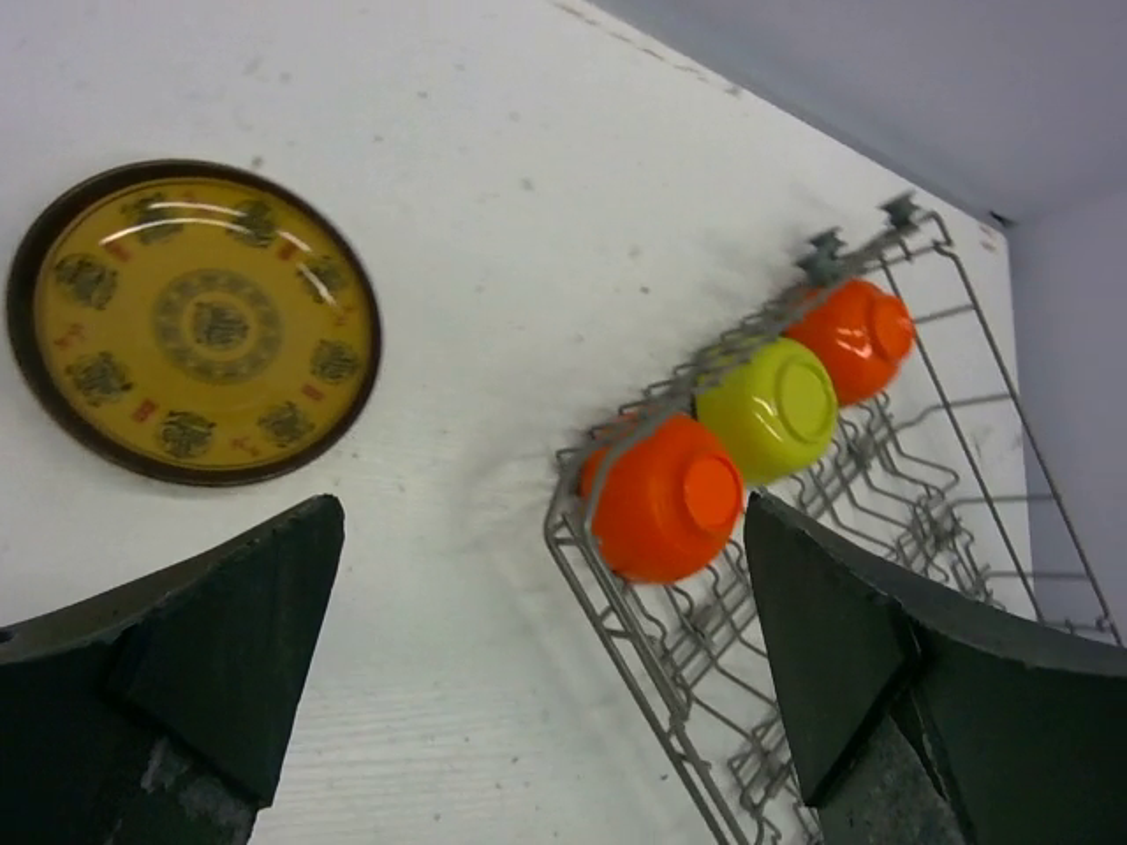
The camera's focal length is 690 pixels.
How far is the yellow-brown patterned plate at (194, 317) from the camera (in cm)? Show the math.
Actual size ≈ 14.8 cm
Edge pixels: (167, 479), (220, 165)
Apparent size = √((220 - 167)² + (479 - 165)²) = 318 px
Distance from the camera = focal length · actual size / apparent size = 690 · 14.8 / 318 = 32.1 cm
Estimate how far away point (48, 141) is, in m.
0.304
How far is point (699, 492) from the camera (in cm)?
39.6
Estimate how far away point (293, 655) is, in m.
0.122
